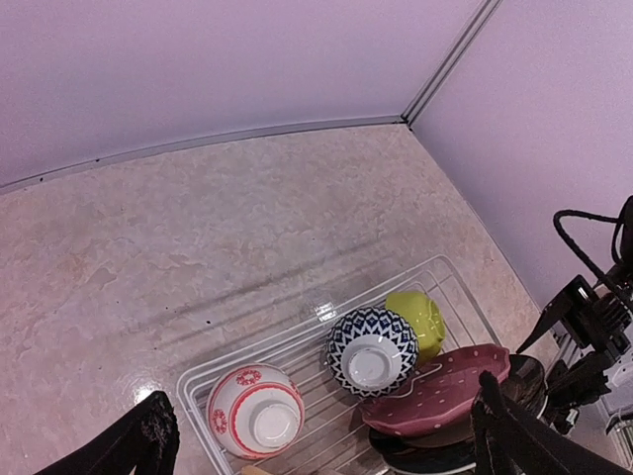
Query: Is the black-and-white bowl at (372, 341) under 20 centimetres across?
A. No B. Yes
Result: B.
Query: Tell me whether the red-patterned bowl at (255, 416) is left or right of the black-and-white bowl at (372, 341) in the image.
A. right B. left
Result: B.
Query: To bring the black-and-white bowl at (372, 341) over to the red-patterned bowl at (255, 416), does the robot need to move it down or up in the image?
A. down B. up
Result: A.
